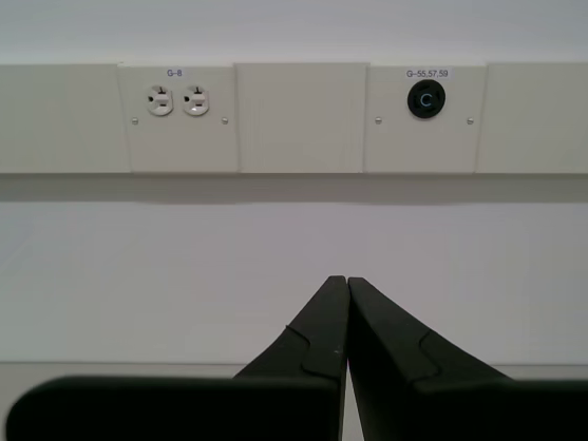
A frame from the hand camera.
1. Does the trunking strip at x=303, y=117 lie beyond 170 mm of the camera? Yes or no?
Yes
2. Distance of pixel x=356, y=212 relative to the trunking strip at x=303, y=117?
148 mm
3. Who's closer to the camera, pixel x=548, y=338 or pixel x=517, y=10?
Pixel x=517, y=10
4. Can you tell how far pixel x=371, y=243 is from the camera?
529 mm
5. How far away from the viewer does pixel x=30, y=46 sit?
450 mm
